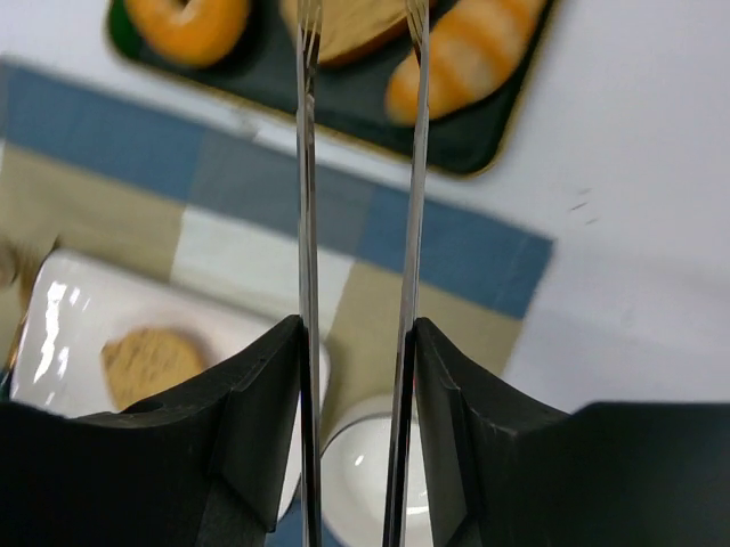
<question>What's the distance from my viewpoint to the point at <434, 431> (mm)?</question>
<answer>95 mm.</answer>
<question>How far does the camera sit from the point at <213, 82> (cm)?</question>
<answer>34.1 cm.</answer>
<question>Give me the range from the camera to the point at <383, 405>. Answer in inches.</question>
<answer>12.3 in.</answer>
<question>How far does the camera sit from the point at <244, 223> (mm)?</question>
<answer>344 mm.</answer>
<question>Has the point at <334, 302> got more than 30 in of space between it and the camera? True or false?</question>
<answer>False.</answer>
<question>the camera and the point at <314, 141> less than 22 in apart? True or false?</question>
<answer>True.</answer>
